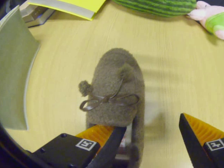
[request] How far is the pale wooden table at (184, 76) from me, looking through this camera?
[reply] Roughly 213mm.
[request] Along the viewing direction, how far away is point (210, 47)?
[reply] Roughly 235mm.
[request] How far back from the lens is the pink-and-green plush toy at (219, 22)?
[reply] Roughly 157mm.
[request] In this image, is point (161, 91) over 500mm away from the camera? (Y/N)
[reply] N.
